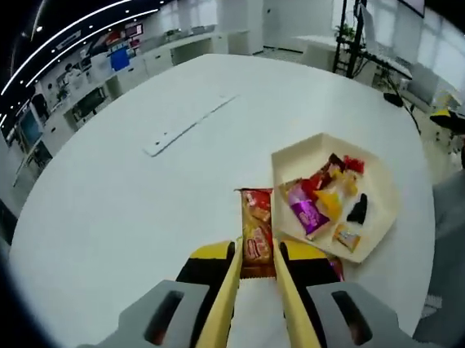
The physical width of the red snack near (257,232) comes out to 2.3 cm.
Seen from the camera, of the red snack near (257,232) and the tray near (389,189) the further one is the tray.
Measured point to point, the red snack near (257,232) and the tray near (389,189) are 22.9 cm apart.
